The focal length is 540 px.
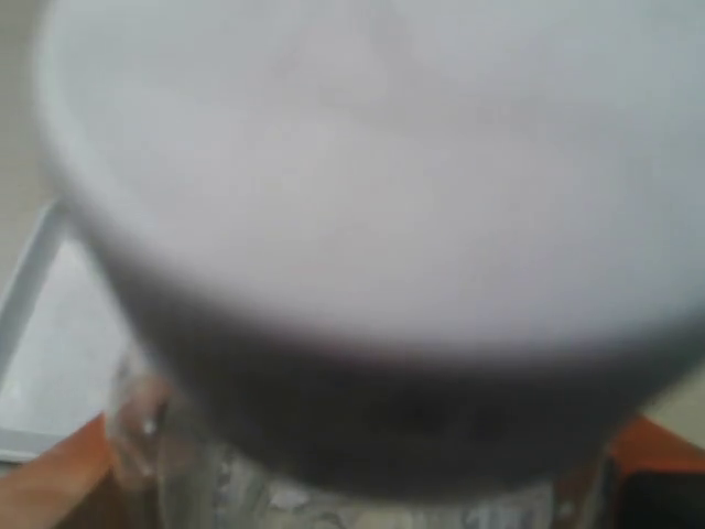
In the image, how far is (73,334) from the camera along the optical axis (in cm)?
34.1

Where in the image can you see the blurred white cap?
[364, 165]

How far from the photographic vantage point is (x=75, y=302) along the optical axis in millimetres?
354
